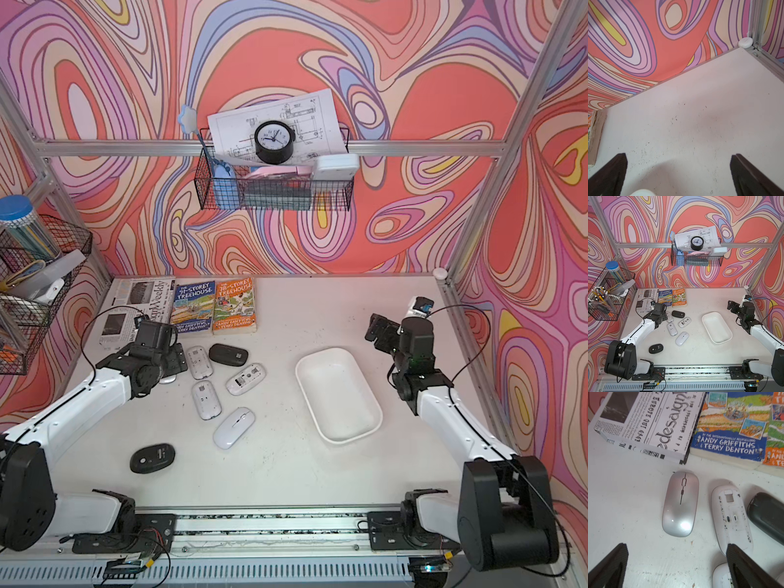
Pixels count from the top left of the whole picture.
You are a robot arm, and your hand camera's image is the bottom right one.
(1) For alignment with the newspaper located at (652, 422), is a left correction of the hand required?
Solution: Yes
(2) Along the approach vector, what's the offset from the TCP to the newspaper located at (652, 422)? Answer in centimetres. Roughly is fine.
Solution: Approx. 17 centimetres.
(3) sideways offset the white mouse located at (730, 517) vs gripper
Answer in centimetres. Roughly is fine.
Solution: Should be 8 centimetres to the right.
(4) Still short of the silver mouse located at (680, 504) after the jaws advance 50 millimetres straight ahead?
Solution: Yes
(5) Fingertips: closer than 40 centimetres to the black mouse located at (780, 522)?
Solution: Yes
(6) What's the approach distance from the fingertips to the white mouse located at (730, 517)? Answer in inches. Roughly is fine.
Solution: Still 3 inches.
